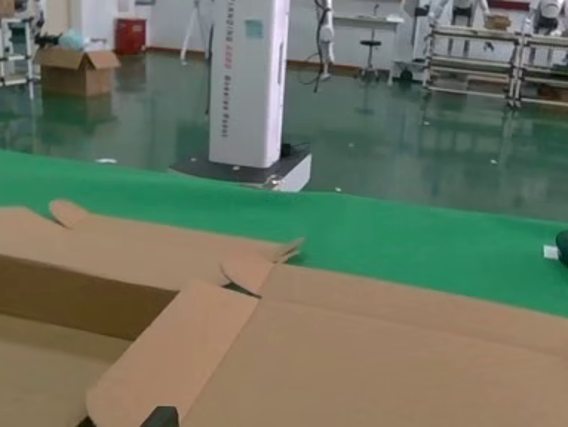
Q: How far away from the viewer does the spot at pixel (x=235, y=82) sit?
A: approx. 8.3 feet
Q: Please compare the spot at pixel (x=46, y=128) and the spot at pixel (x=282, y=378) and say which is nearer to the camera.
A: the spot at pixel (x=282, y=378)
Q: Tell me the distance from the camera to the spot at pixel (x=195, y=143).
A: approx. 13.3 feet
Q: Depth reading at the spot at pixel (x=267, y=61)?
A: approx. 8.1 feet
